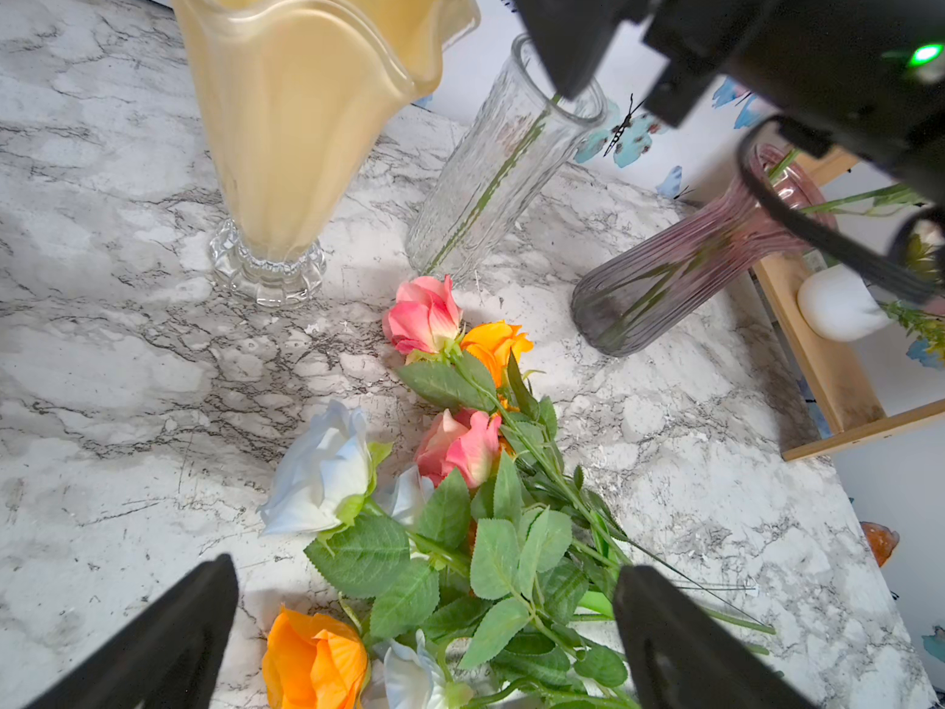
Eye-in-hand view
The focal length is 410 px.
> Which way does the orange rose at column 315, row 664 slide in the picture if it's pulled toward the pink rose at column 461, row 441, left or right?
right
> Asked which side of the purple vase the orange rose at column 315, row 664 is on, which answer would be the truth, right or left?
left
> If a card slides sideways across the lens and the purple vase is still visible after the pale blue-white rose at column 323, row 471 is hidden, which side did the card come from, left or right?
left
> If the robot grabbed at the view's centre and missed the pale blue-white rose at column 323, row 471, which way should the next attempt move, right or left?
left
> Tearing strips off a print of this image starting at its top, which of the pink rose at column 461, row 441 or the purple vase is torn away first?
the purple vase
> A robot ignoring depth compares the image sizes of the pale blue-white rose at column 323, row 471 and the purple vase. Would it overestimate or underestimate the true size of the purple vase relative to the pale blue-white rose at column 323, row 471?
underestimate
